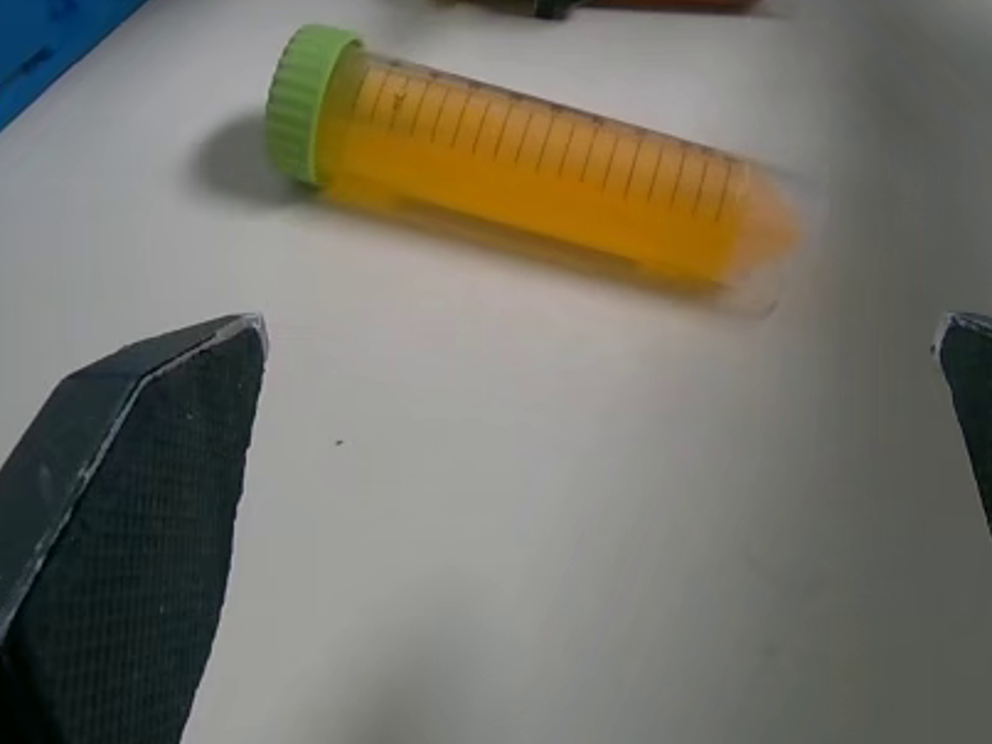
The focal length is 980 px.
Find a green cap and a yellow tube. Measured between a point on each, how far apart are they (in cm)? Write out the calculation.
Green cap: pixel (308, 62), depth ≈ 19.6 cm
Yellow tube: pixel (397, 139), depth ≈ 20.0 cm
Gap across the image ≈ 2.3 cm
Depth gap = 20.0 − 19.6 = 0.4 cm
Straight-line distance = √(gap across the image² + depth gap²) = √(2.3² + 0.4²) = 2.3 cm
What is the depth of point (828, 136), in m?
0.252
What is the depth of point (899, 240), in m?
0.227
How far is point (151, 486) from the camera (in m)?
0.072
